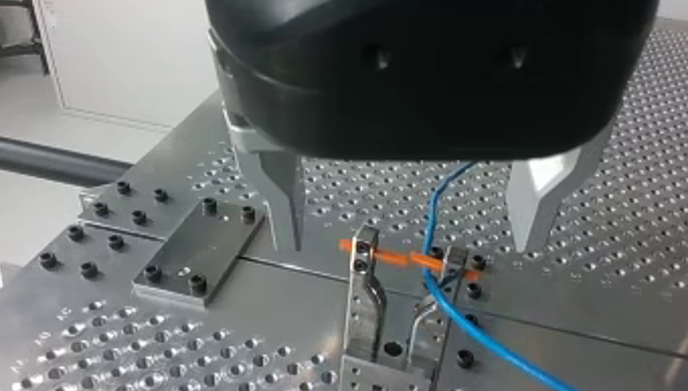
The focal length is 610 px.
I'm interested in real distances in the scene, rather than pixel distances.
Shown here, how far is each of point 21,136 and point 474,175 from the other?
1.709 meters

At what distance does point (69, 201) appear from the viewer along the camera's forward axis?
162.1 cm

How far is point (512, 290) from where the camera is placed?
0.407m

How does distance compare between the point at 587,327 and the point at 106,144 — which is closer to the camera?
the point at 587,327

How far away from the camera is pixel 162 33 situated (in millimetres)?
1710

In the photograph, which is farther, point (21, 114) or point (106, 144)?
point (21, 114)

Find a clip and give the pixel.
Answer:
(363,286)

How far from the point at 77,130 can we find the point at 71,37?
273mm

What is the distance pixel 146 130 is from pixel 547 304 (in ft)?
5.593

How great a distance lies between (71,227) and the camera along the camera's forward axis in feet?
1.418

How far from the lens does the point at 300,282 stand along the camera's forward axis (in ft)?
1.320

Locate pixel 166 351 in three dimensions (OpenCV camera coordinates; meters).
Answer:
(-0.100, 0.088, 0.351)

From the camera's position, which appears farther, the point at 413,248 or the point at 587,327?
the point at 413,248

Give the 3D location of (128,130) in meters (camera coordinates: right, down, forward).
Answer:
(-0.657, -0.197, 1.909)

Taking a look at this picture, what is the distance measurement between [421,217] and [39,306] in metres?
0.265

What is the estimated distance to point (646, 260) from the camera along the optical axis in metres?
0.444

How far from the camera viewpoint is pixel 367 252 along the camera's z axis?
17.8cm

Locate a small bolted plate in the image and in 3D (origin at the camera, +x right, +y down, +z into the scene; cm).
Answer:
[195,262], at (-9.8, 4.4, 40.9)

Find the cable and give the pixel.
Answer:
(496, 347)

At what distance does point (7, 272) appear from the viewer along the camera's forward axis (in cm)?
41.8
